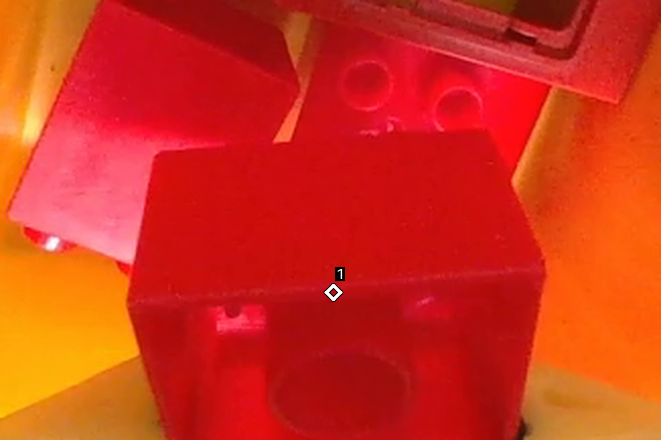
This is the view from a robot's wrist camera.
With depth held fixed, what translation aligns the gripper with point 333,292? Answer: 0.1 cm to the left and 3.2 cm up
